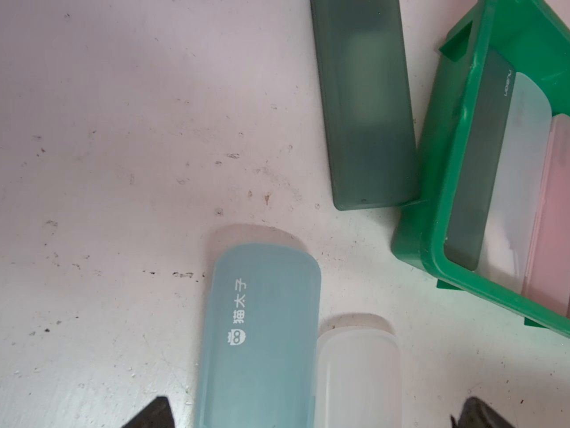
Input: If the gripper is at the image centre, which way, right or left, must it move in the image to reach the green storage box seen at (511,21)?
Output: right
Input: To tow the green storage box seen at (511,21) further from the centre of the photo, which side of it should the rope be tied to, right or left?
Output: right
